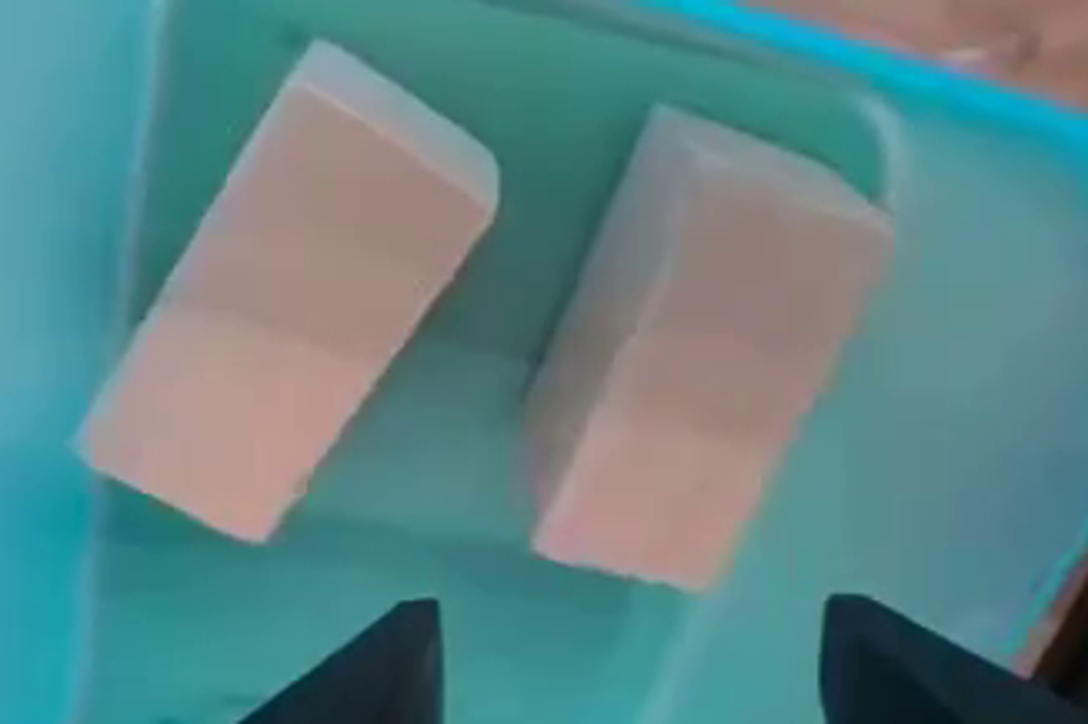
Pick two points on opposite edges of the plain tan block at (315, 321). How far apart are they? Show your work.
Real size ~ 2.8 cm
Edge pixels: (191, 242), (385, 366)
Apparent size = sqrt((385 - 191)**2 + (366 - 242)**2) = 230 px
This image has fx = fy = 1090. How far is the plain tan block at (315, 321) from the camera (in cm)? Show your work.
Depth = focal length * real size / apparent size = 1090 * 2.8 / 230 = 13.3 cm
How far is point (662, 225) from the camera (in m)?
0.141
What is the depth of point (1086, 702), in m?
0.215
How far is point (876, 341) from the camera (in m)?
0.181
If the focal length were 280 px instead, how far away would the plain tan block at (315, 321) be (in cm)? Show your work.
Depth = focal length * real size / apparent size = 280 * 2.8 / 230 = 3.4 cm
